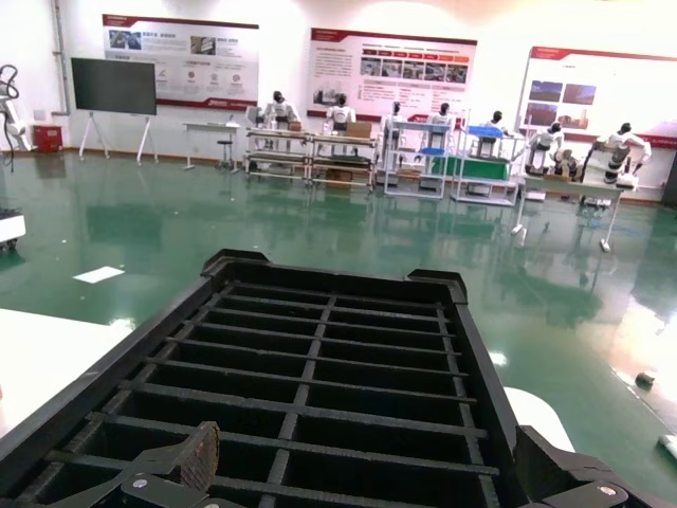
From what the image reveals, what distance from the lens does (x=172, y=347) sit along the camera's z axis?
1.334 feet

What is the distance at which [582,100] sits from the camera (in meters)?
6.245

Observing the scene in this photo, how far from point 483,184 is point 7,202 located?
6153mm

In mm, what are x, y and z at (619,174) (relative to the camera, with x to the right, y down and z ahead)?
(2851, -846, 4198)

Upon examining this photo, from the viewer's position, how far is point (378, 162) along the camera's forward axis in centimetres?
656.2

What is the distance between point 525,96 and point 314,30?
3411 millimetres

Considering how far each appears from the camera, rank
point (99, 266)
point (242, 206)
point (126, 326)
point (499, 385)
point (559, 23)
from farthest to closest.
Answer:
point (559, 23)
point (242, 206)
point (99, 266)
point (126, 326)
point (499, 385)

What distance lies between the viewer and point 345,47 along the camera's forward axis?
6436 millimetres

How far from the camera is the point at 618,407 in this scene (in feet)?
5.851

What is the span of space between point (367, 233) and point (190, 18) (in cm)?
491.5

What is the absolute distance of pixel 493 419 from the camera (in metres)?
0.318

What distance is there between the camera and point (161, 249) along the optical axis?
329.5cm

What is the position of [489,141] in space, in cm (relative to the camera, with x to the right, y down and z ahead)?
(221.8, -172.5, 617.1)

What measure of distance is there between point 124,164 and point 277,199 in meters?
3.248

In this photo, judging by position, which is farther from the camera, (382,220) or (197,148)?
(197,148)

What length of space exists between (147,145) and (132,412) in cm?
760.3

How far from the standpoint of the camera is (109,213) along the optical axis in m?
4.146

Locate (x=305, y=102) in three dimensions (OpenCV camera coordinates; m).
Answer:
(-0.574, -2.496, 6.680)

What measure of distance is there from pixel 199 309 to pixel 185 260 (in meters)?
2.776

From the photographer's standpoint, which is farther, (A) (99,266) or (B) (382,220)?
(B) (382,220)

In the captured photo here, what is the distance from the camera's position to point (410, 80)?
6.455m

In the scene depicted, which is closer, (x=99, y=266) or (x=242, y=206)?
(x=99, y=266)

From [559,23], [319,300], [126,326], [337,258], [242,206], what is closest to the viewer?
[319,300]
